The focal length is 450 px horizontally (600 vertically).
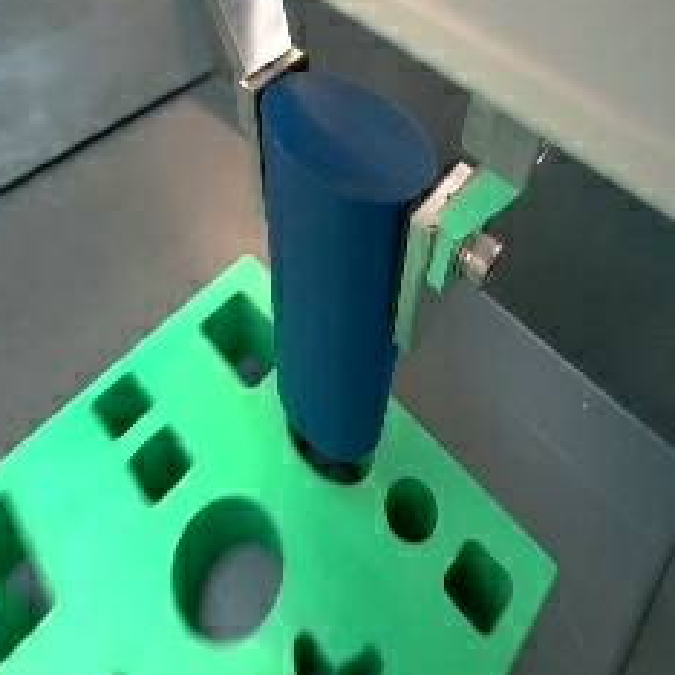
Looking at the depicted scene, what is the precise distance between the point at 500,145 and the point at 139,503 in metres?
0.205

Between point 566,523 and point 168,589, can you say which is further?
point 566,523

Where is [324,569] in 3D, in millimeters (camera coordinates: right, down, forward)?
(-6, 82, 209)

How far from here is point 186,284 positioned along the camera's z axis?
36.1 centimetres

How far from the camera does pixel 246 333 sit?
1.032ft

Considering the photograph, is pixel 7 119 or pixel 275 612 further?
pixel 7 119

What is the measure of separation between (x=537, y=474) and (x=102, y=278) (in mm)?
345

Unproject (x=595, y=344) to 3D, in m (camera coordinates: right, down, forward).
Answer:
(0.177, 0.004, 0.314)

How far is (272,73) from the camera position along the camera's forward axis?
0.131 metres

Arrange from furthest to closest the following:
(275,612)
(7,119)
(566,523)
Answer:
(7,119), (566,523), (275,612)

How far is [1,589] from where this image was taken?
0.208 metres

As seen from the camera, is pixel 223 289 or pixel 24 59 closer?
pixel 223 289

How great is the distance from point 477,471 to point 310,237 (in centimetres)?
21.4

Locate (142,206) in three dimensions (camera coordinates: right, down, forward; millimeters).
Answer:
(-179, -91, 407)

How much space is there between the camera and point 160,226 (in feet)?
1.291

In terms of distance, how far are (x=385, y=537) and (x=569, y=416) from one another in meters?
0.169

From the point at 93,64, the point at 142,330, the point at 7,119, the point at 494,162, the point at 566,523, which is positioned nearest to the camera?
the point at 494,162

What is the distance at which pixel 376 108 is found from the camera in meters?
0.129

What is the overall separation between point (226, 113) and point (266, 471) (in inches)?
13.88

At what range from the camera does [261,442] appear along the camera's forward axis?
0.240 m

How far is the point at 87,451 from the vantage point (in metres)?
0.234

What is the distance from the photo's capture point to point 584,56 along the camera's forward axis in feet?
0.212

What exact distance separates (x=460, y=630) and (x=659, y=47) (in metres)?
0.188
